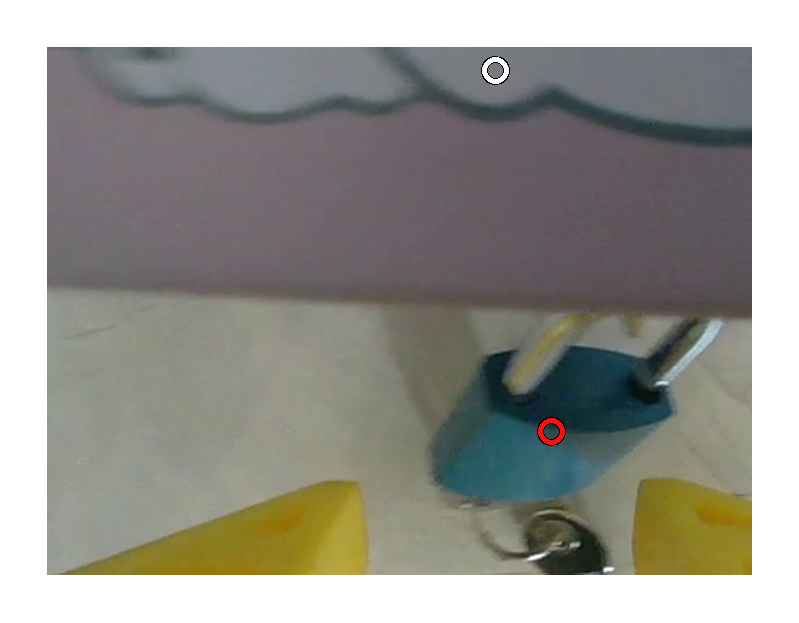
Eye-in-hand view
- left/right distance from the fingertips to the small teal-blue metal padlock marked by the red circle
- 0.6 cm right.
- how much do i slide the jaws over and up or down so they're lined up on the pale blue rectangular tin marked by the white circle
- 0.1 cm left, 6.3 cm up.
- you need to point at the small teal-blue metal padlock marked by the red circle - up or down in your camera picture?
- Up.
